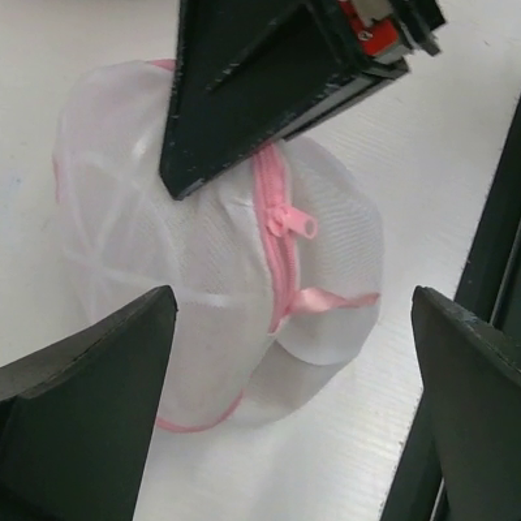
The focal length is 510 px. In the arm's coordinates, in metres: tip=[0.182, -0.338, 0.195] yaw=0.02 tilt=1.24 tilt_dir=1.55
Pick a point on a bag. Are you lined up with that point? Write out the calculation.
Bag: at (270, 257)
Spot straight below the gripper: (280, 322)
Error right in the image ~ -0.005 m
Error up in the image ~ 0.019 m
Image right, in the arm's axes = (cos(yaw), sin(yaw)) = (cos(0.02), sin(0.02)) = (1.000, 0.020)
Image up, in the arm's axes = (-sin(yaw), cos(yaw)) = (-0.020, 1.000)
Move = error right * image right + error up * image up = -0.005 * (1.000, 0.020) + 0.019 * (-0.020, 1.000) = (-0.005, 0.019) m
Target = tip + move = (0.182, -0.338) + (-0.005, 0.019) = (0.177, -0.319) m
Distance to move = sqrt((-0.005)**2 + 0.019**2) = 0.01965 m
Lined up (within 0.02 m)? 0.01965 < 0.02, so yes
